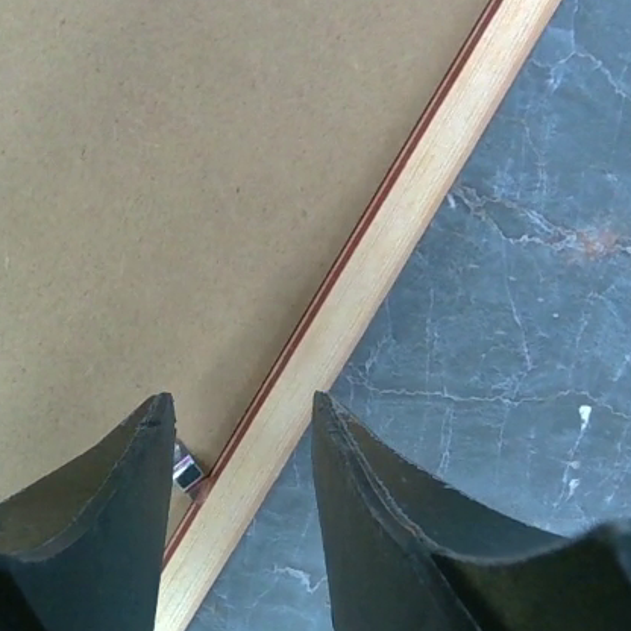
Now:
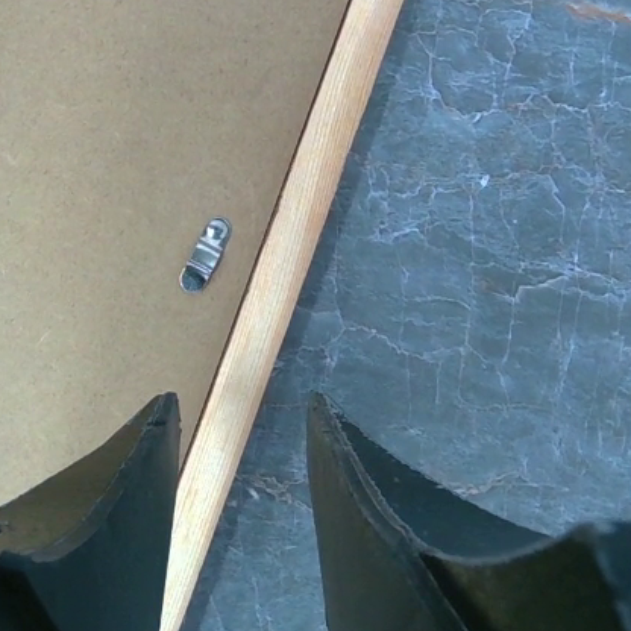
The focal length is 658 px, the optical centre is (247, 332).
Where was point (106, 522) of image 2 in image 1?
on the gripper
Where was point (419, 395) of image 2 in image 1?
[625, 141]
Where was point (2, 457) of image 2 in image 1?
[225, 81]
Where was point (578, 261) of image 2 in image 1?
out of view
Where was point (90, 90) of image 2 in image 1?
out of view
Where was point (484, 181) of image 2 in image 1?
out of view
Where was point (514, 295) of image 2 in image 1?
out of view
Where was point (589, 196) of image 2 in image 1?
out of view
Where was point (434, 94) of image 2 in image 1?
out of view
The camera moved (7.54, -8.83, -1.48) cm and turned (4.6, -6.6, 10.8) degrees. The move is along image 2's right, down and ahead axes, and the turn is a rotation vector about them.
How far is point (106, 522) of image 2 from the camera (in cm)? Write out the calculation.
Same point in image 1: it moves with the camera, so can't triangulate
Estimated depth ≈ 7.7 cm
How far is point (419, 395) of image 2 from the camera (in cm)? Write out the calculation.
Same point in image 1: (625, 141)
Lens distortion: small
Without the rotation = (625, 141) rotated by (-4.6, 6.6, -10.8) degrees = (681, 108)
Disparity in y = 108 - 395 = -287 px
Pixels from centre = 108 - 332 = -224 px
Depth = (focal length * move down - pixels from centre * move ahead) / disparity = (658 * (-8.83) - (-224) * (-1.48)) / (-287) = (-5810.14 - 331.52) / (-287) = -6141.66 / (-287) = 21.4 cm
